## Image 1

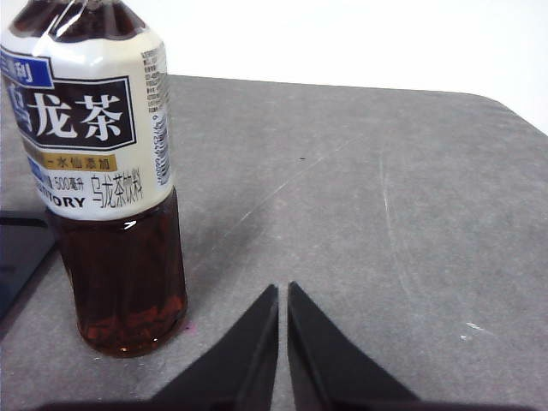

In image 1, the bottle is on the left.
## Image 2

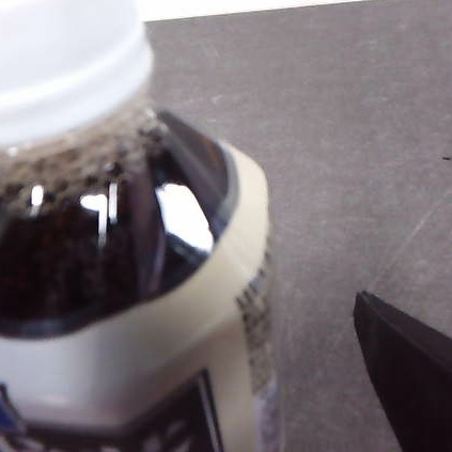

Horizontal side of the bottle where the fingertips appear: right
